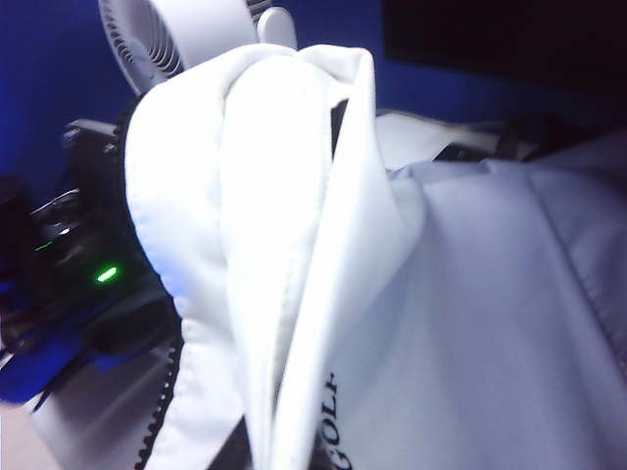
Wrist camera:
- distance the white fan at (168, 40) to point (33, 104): 20.5 cm
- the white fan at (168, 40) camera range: 52.7 cm
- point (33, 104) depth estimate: 57.6 cm
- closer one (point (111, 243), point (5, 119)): Point (111, 243)
